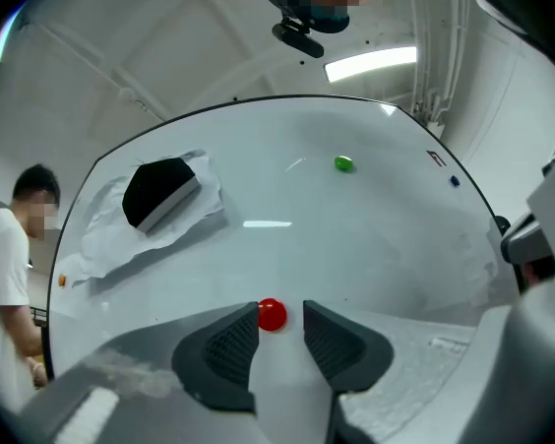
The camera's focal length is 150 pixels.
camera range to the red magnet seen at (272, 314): 5 in
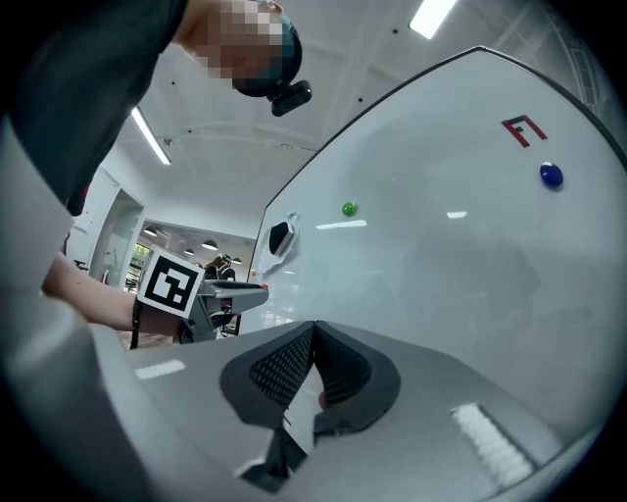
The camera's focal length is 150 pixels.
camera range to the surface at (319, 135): 89 in
